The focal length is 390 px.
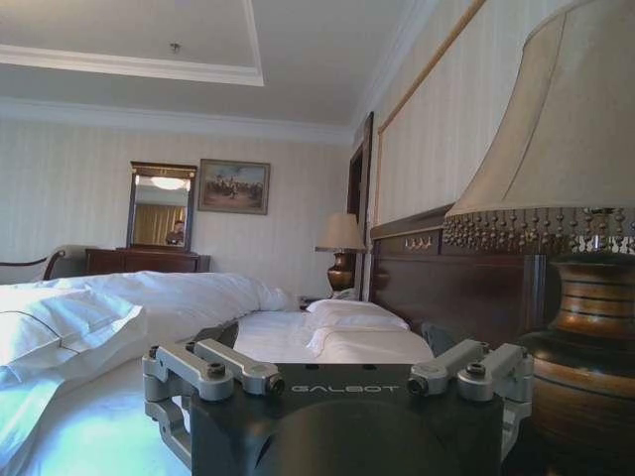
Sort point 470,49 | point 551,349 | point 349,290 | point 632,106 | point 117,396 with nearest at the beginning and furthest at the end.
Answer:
point 632,106
point 551,349
point 117,396
point 470,49
point 349,290

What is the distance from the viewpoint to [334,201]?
4.305m

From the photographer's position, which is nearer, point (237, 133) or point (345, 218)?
point (345, 218)

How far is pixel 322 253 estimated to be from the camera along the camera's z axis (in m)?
4.272

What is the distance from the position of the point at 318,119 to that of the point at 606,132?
393.2 cm

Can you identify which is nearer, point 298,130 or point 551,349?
point 551,349

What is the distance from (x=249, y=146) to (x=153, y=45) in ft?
4.761

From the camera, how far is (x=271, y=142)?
428.6cm

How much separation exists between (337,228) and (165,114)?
8.264 ft

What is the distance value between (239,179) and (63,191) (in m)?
1.873

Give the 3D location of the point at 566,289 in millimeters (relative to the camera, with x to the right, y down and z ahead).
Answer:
(352, 67, 533)

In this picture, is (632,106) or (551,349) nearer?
(632,106)

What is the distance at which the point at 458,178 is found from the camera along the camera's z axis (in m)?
1.474

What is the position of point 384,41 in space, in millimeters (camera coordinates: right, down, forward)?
(492, -1361, 2626)

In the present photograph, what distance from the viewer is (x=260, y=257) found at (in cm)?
424.1

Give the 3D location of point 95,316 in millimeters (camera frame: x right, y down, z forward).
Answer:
(-549, 193, 980)

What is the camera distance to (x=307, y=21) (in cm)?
247.1

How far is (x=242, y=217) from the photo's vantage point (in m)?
4.244

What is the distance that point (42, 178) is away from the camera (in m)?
4.121

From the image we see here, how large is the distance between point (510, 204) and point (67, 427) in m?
0.919

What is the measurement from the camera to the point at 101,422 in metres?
0.814

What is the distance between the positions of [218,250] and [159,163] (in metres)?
1.142

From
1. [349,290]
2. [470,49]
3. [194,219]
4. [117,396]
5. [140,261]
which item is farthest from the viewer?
[194,219]
